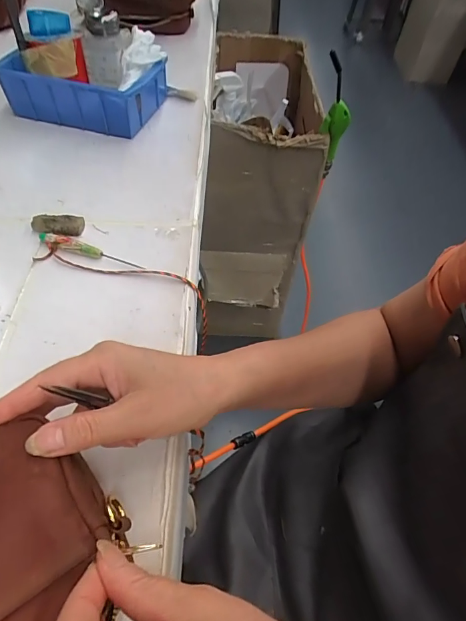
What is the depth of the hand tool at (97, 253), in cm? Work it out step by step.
Edges: (39, 238), (145, 267)
Actual size parallel to the image plane ≈ 11.0 cm
Size in the image = √((145 − 39)² + (267 − 238)²) = 110 px
Focal length ≈ 390 px
Depth = focal length × actual size ÷ size in the image = 390 × 11.0 ÷ 110 = 39.0 cm
